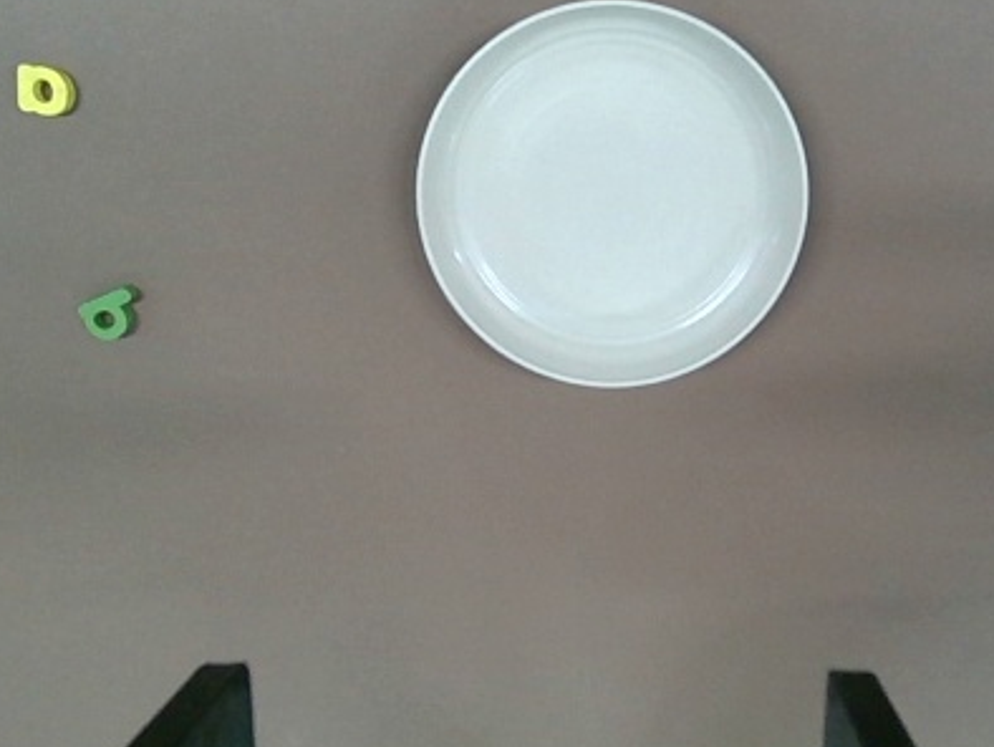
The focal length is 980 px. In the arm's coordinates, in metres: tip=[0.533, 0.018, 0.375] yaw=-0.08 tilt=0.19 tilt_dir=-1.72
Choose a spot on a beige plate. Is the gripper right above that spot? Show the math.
Beige plate: at (611, 193)
Going straight down, the gripper lands at: (592, 239)
Gap right in the image ~ 0.011 m
Gap up in the image ~ 0.024 m
Image right, in the arm's axes = (cos(yaw), sin(yaw)) = (cos(-0.08), sin(-0.08)) = (0.997, -0.080)
Image up, in the arm's axes = (-sin(yaw), cos(yaw)) = (0.080, 0.997)
Move = gap right * image right + gap up * image up = 0.011 * (0.997, -0.080) + 0.024 * (0.080, 0.997) = (0.013, 0.023) m
Goal = tip + move = (0.533, 0.018) + (0.013, 0.023) = (0.546, 0.041) m
Distance to move = sqrt(0.013**2 + 0.023**2) = 0.026 m
Lined up (within 0.02 m)? 0.026 >= 0.02, so no
